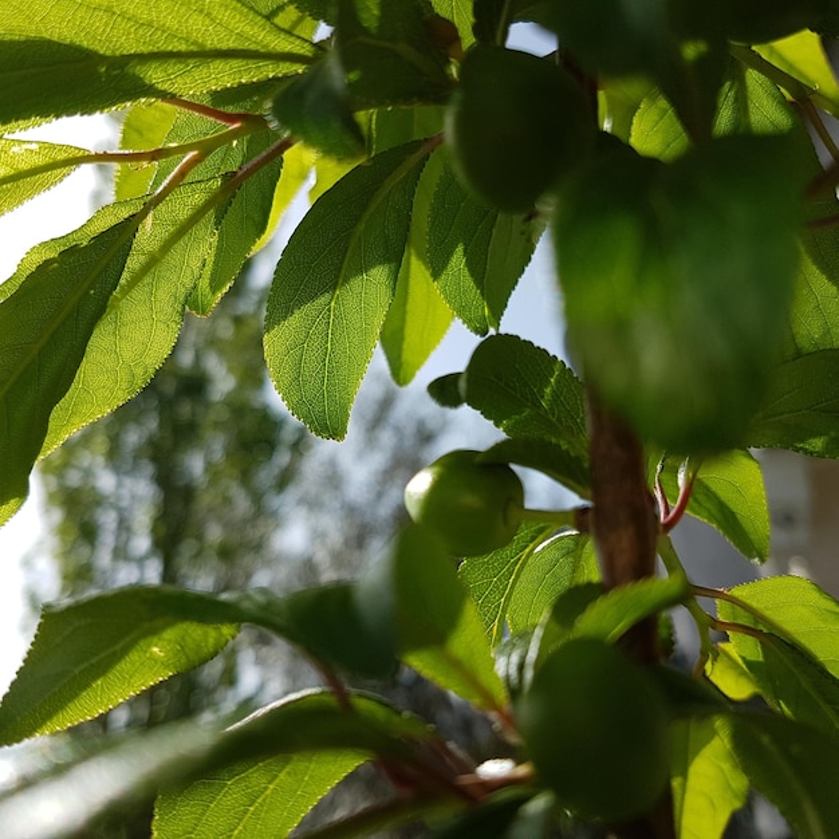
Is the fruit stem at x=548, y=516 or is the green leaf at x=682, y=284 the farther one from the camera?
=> The fruit stem
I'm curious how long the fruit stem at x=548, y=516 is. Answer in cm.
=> 1.0 cm
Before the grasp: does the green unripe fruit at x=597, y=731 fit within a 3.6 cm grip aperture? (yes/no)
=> Yes
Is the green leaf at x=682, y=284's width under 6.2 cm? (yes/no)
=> Yes
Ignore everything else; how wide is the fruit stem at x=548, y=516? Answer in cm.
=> 0.2 cm
